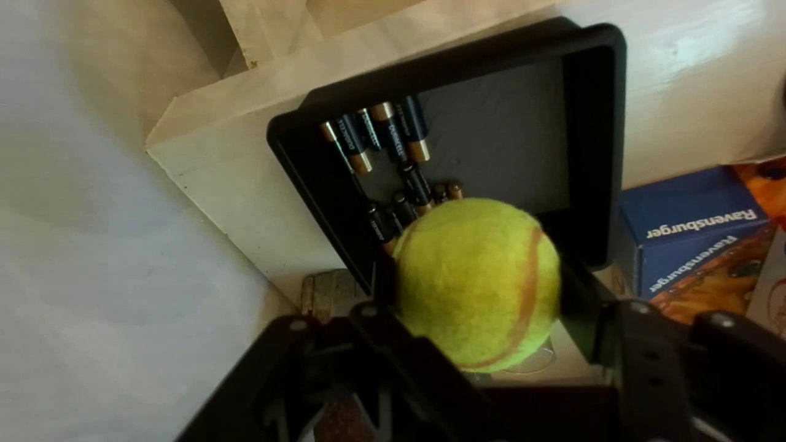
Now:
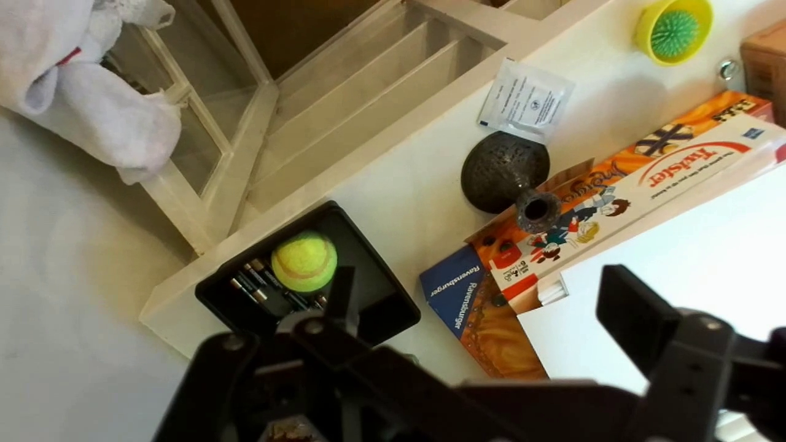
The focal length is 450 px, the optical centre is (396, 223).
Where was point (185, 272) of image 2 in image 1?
[226, 90]
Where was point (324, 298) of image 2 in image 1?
[460, 193]
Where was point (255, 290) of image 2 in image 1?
[358, 151]
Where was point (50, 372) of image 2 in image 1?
out of view
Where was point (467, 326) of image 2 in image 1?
[666, 292]
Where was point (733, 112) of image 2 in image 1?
out of view
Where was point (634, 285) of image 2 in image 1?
on the gripper
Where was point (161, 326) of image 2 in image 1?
[180, 168]
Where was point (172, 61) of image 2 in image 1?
out of view
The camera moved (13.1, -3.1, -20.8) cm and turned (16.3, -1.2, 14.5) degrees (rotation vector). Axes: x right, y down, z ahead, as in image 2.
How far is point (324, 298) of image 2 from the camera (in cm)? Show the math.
Same point in image 1: (460, 193)
Lens distortion: small
With the camera's turn undone = (460, 193) rotated by (-16.3, 1.2, -14.5) degrees = (477, 304)
Parallax in x = 477 - 324 = 153 px
Pixels from centre = 477 - 396 = 81 px
Depth = (focal length × move right - pixels from centre × move ahead) / parallax = (450 × 13.1 - 81 × (-20.8)) / 153 = (5895 - (-1684.8)) / 153 = 7579.8 / 153 = 49.5 cm
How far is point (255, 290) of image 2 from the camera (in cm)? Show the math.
Same point in image 1: (358, 151)
Lens distortion: small
With the camera's turn undone = (358, 151) rotated by (-16.3, 1.2, -14.5) degrees = (367, 289)
Parallax in x = 367 - 255 = 112 px
Pixels from centre = 367 - 396 = -29 px
Depth = (focal length × move right - pixels from centre × move ahead) / parallax = (450 × 13.1 - (-29) × (-20.8)) / 112 = (5895 - 603.2) / 112 = 5291.8 / 112 = 47.2 cm
